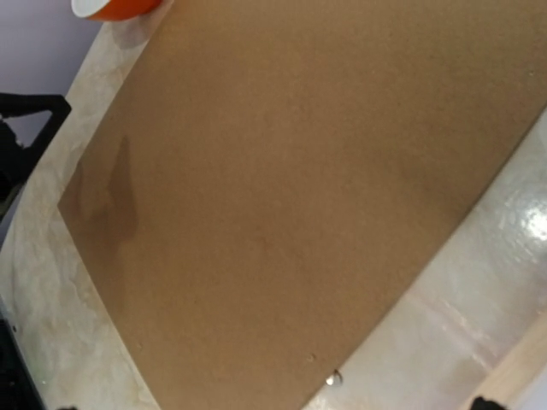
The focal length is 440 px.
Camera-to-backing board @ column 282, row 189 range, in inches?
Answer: 9.9 in.
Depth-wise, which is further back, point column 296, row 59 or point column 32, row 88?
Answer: Point column 32, row 88.
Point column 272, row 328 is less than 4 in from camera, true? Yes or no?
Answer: No.
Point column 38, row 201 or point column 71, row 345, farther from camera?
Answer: Point column 38, row 201.
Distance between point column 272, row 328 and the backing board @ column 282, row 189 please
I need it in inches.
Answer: 3.1 in.
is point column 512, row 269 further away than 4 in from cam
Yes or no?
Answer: Yes.
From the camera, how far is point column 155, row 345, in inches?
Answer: 11.4 in.
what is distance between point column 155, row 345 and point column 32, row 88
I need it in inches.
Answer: 14.3 in.
